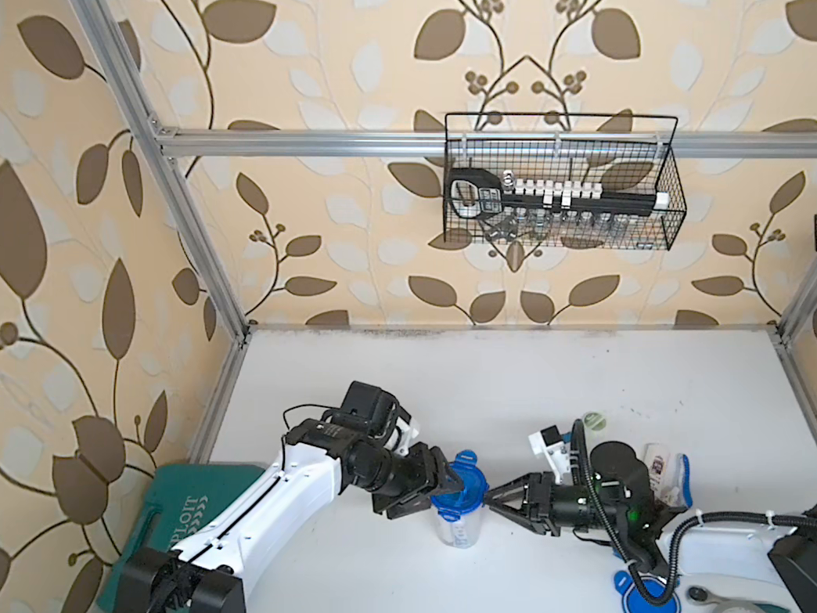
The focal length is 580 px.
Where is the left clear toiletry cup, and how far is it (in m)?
(462, 533), 0.871 m
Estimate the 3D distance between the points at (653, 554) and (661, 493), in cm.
30.3
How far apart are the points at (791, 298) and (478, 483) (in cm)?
80.8
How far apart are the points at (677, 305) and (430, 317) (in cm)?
52.1
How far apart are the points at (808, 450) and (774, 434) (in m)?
0.06
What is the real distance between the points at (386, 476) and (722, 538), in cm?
39.0
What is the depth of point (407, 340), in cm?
121.2
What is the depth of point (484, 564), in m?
0.91
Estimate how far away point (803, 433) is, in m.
1.07
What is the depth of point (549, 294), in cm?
120.1
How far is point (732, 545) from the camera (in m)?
0.57
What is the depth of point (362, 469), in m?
0.65
